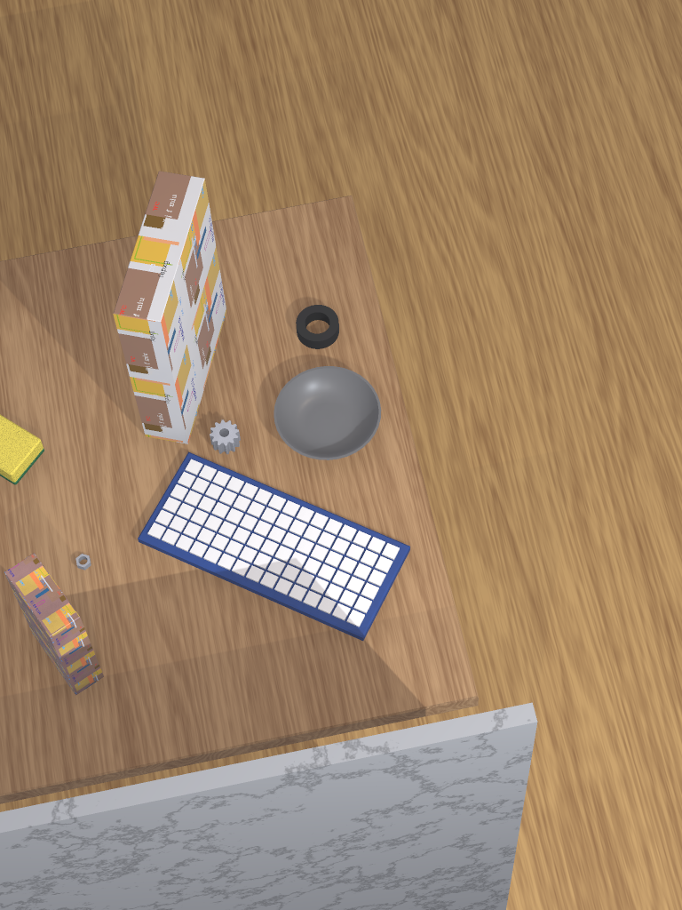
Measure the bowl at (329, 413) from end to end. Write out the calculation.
True size ≈ 13.1 cm
Endpoints: (273, 413), (380, 413)
Size in the image = 380 - 273 = 107 px
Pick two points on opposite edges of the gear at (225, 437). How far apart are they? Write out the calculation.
True size ≈ 4.0 cm
Endpoints: (221, 421), (229, 452)
Size in the image = sqrt((229 - 221)^2 + (452 - 421)^2) = 32 px
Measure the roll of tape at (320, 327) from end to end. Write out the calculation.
True size ≈ 5.3 cm
Endpoints: (297, 327), (338, 327)
Size in the image = 338 - 297 = 41 px
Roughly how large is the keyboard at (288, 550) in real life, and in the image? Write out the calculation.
True size ≈ 30.3 cm
Endpoints: (162, 494), (387, 594)
Size in the image = sqrt((387 - 162)^2 + (594 - 494)^2) = 246 px
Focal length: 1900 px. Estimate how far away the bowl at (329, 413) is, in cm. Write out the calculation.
Depth = focal length * true size / size in the image = 1900 * 13.1 / 107 = 232.6 cm
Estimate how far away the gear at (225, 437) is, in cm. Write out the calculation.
Depth = focal length * true size / size in the image = 1900 * 4.0 / 32 = 237.5 cm
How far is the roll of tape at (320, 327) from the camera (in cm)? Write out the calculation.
Depth = focal length * true size / size in the image = 1900 * 5.3 / 41 = 245.6 cm
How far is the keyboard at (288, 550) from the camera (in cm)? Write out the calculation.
Depth = focal length * true size / size in the image = 1900 * 30.3 / 246 = 234.0 cm
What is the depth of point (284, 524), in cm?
228.4
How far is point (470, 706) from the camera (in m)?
2.213
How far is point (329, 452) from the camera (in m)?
2.336
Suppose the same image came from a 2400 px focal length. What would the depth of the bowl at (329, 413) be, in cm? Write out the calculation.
Depth = focal length * true size / size in the image = 2400 * 13.1 / 107 = 293.8 cm
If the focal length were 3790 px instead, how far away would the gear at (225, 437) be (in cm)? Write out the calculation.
Depth = focal length * true size / size in the image = 3790 * 4.0 / 32 = 473.8 cm
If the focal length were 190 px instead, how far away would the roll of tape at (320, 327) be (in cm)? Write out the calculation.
Depth = focal length * true size / size in the image = 190 * 5.3 / 41 = 24.6 cm
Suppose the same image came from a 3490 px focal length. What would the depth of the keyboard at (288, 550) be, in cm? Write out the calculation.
Depth = focal length * true size / size in the image = 3490 * 30.3 / 246 = 429.9 cm
